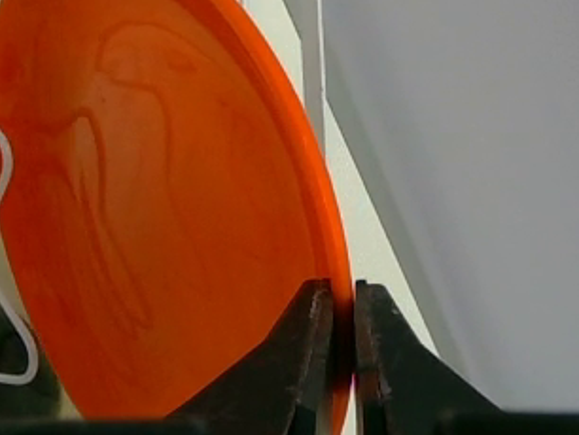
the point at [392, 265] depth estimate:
528 mm
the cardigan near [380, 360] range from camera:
not in this picture
